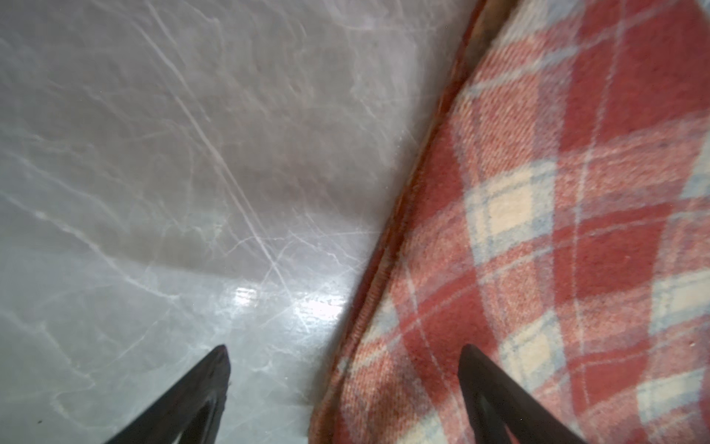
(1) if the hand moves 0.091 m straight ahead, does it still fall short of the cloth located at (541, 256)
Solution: No
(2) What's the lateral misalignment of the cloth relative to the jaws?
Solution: 0.102 m right
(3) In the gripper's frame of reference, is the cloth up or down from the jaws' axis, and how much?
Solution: 0.013 m up
